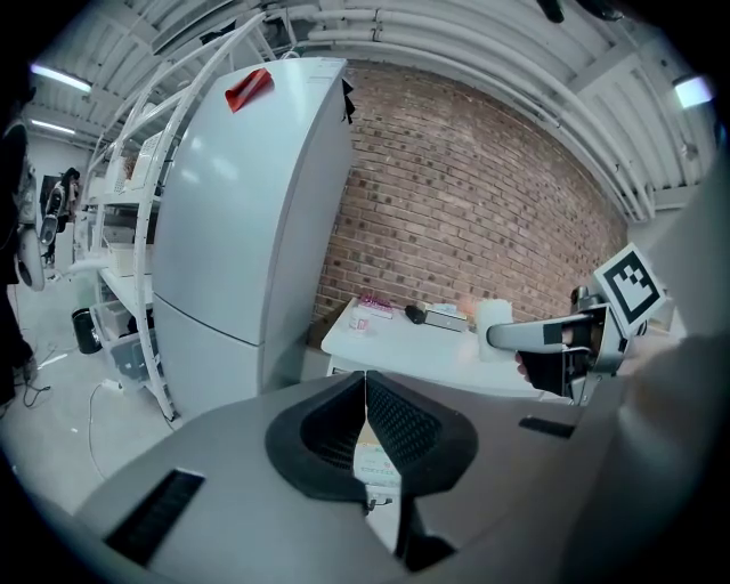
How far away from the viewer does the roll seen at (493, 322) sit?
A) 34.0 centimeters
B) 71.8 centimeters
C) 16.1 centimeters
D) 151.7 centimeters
C

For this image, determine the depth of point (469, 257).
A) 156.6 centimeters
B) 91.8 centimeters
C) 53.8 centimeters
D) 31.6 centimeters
B

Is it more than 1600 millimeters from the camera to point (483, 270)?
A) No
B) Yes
A

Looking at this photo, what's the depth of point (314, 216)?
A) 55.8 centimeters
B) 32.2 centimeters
A

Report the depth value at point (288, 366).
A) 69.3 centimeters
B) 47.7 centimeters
A

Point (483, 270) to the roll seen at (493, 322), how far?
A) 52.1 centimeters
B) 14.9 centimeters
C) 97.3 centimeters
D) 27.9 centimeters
C

